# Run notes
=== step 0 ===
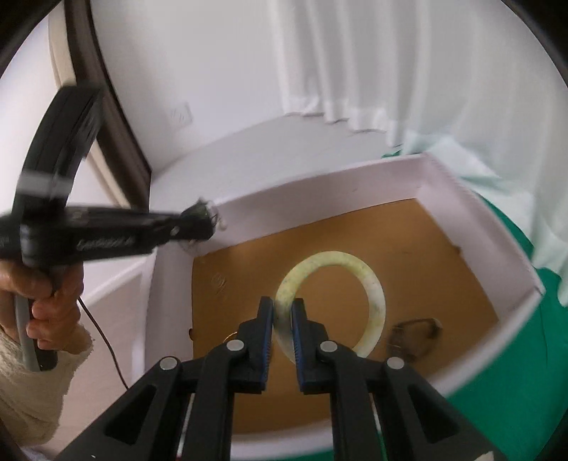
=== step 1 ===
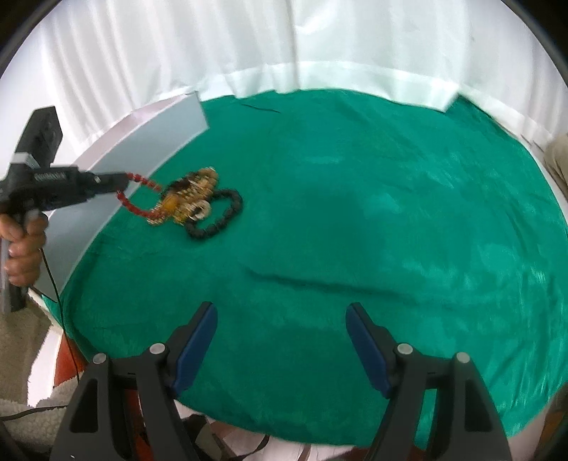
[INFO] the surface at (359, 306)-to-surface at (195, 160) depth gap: 0.24 m
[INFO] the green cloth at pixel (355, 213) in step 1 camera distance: 0.21 m
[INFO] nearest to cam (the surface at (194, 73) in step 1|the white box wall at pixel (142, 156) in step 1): the white box wall at pixel (142, 156) in step 1
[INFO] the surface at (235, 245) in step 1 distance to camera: 0.21 m
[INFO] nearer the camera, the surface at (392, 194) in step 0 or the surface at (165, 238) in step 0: the surface at (165, 238) in step 0
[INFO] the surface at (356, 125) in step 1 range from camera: 0.33 m
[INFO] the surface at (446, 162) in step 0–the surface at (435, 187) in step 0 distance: 0.19 m
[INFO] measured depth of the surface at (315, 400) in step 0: 0.19 m
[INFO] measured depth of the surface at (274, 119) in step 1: 0.39 m
